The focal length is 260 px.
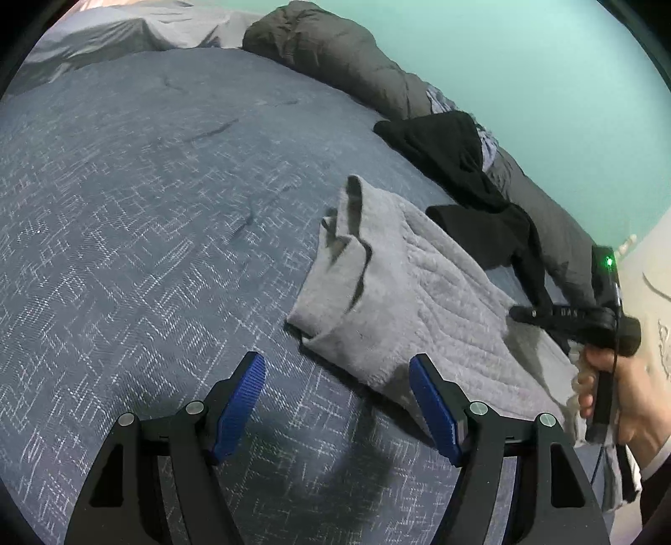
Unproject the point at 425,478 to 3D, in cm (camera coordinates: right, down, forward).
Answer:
(6.3, 13.6, 13.7)

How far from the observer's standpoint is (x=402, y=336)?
0.439ft

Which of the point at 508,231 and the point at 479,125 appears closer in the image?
the point at 508,231

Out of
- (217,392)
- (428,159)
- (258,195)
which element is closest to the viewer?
(217,392)

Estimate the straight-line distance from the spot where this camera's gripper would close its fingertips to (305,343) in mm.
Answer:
18

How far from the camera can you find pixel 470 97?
2.265 feet

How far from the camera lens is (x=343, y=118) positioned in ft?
1.520

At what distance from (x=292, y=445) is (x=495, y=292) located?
269mm

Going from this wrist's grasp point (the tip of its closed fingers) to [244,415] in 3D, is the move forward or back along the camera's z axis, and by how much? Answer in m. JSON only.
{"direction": "back", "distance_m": 0.046}

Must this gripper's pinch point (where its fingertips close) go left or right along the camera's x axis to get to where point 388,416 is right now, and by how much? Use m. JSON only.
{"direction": "right", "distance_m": 0.034}

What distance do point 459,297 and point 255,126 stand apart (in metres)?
0.301

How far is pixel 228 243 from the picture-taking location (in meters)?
0.160

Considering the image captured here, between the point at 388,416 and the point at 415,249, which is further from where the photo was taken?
the point at 415,249

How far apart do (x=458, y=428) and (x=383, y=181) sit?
35.1 centimetres

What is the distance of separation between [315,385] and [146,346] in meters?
0.093

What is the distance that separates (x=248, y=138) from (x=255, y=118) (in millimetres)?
75

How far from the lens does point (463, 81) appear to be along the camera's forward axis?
0.658m

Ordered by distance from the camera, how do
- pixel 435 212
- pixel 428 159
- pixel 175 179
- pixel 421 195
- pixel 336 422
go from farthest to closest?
1. pixel 428 159
2. pixel 421 195
3. pixel 435 212
4. pixel 175 179
5. pixel 336 422

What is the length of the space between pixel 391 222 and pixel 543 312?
0.751 feet

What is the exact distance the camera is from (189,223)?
15.0cm

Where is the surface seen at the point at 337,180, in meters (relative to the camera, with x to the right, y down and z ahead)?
(0.002, -0.125, 0.287)

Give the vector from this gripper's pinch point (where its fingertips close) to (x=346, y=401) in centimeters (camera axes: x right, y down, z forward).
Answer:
(0.6, 3.3, 1.1)

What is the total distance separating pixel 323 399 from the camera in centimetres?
13.5

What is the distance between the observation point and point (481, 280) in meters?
0.252

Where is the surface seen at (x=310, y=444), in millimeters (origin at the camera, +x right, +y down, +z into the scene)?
(-13, 84, 118)

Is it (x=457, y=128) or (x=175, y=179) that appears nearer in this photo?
(x=175, y=179)

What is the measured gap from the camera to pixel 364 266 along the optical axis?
0.142 metres
